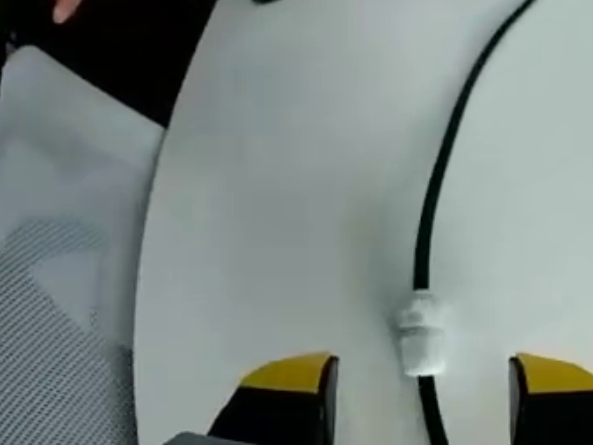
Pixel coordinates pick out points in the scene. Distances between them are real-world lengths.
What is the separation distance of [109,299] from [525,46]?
0.336m

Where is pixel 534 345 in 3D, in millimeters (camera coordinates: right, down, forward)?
(88, 52, 119)

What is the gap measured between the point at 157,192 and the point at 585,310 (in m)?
0.276

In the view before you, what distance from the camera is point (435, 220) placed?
16.4cm

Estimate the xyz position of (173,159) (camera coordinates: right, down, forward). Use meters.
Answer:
(-0.100, -0.046, 0.284)

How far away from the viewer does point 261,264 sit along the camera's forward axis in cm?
19.7

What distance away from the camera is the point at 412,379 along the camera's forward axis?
13.6 centimetres

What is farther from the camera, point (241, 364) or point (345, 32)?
point (345, 32)

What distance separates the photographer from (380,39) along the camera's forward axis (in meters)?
0.252

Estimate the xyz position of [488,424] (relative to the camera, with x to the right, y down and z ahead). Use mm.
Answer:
(65, 80, 114)

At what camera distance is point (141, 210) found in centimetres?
28.4

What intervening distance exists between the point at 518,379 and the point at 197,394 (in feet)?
0.506

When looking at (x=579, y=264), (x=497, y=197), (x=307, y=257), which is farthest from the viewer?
(x=307, y=257)

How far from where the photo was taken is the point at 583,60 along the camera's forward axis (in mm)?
165

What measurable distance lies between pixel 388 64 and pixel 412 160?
9.0 cm

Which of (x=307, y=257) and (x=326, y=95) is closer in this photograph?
(x=307, y=257)

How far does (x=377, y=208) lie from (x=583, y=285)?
0.104 meters

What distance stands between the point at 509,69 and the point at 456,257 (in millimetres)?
130

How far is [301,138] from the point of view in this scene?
0.231 m

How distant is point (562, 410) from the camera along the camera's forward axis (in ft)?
0.204

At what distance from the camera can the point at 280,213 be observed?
0.208m

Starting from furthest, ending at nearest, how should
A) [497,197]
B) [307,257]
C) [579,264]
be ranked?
1. [307,257]
2. [497,197]
3. [579,264]

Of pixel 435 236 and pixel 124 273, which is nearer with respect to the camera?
pixel 435 236
